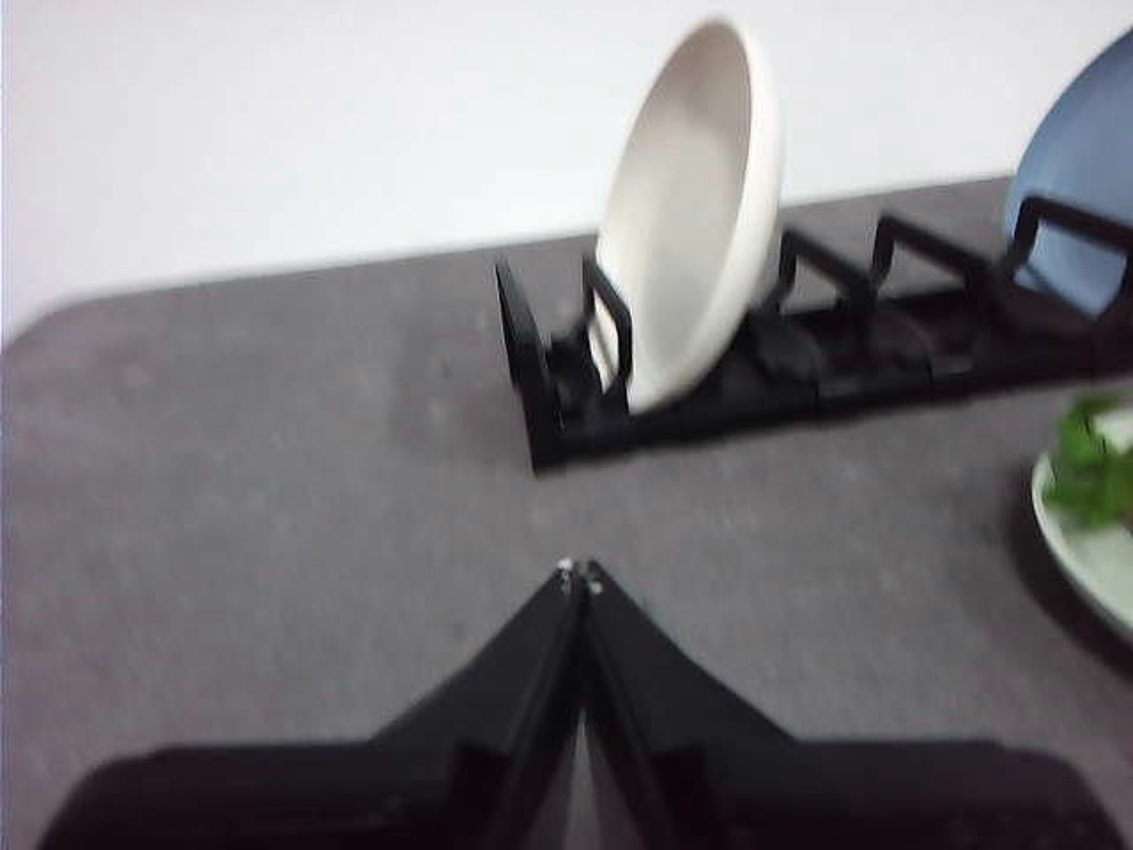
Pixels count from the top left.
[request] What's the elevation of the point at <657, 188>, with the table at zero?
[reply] It's 10.2 cm up.
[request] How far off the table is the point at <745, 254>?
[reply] It's 11.2 cm up.
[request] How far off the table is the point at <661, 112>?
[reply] It's 14.1 cm up.
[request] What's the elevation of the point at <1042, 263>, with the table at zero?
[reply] Its height is 4.0 cm.
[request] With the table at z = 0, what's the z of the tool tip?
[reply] The drop is 13.1 cm.
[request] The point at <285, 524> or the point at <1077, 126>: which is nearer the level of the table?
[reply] It's the point at <285, 524>.
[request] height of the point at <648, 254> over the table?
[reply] It's 6.9 cm up.
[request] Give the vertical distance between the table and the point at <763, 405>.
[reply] It's 1.5 cm up.
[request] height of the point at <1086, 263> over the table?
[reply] It's 4.4 cm up.
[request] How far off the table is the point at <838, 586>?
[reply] It's 0.0 cm up.
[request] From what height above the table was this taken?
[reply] The camera is at 22.0 cm.
